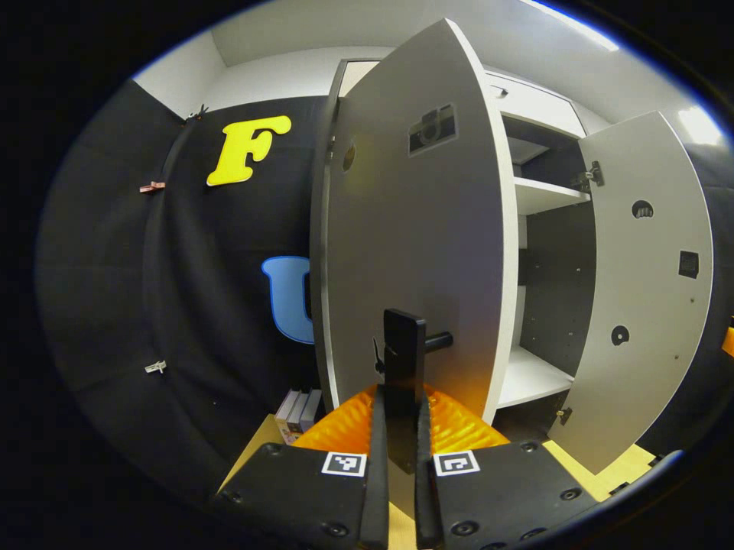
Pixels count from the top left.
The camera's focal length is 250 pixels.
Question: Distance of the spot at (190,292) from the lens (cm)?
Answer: 71.3 centimetres.

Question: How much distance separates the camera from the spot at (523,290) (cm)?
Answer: 63.1 centimetres.

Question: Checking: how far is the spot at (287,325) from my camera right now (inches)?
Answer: 30.1 inches.

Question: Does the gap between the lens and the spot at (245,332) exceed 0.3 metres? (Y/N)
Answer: Y.

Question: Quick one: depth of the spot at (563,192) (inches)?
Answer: 13.4 inches.

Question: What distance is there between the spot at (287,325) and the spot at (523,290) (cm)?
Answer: 76.1 centimetres.

